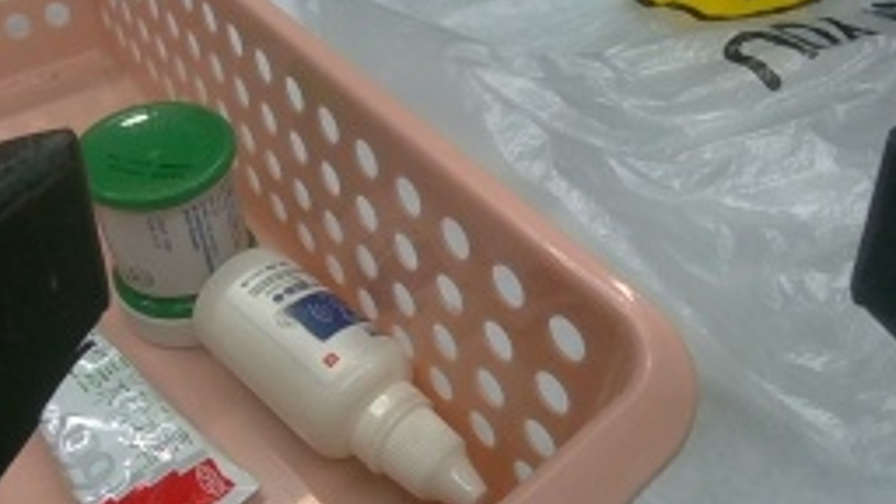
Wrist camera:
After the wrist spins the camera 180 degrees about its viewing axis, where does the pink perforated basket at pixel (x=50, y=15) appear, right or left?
right
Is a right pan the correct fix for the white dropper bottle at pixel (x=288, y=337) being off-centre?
no
